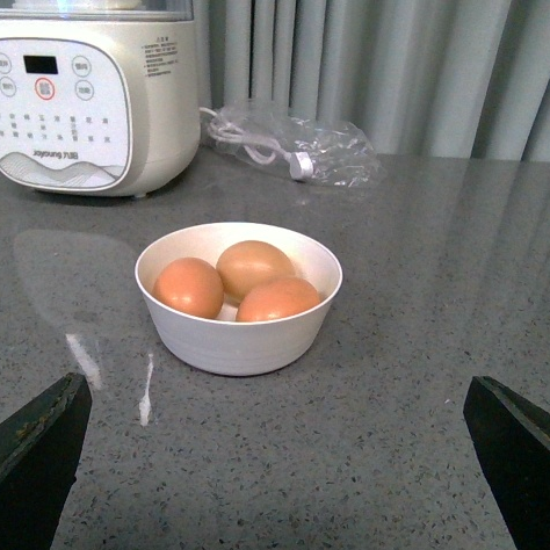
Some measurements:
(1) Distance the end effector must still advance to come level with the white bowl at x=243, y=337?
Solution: 10.5 cm.
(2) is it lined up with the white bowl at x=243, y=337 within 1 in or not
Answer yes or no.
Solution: No.
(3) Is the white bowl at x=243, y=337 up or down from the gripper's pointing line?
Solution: Down.
